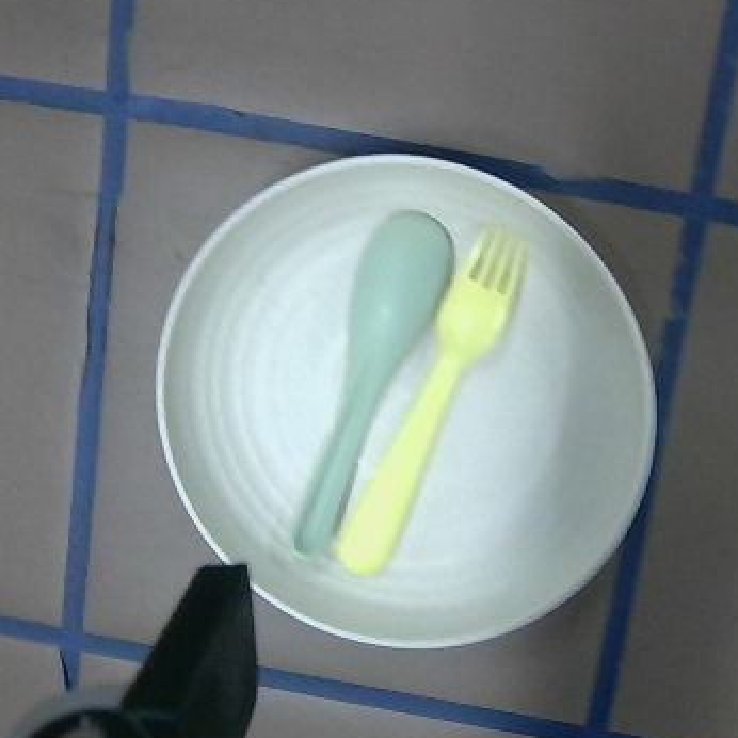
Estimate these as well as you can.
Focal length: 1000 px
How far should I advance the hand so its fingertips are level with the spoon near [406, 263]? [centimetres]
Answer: 24.2 cm
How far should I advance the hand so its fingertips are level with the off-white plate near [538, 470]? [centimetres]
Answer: 25.8 cm
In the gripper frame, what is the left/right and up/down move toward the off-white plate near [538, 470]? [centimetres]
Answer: 0.8 cm right / 7.1 cm down
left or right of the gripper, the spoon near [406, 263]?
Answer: left
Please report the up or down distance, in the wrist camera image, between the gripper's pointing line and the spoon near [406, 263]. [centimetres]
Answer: 1.9 cm up
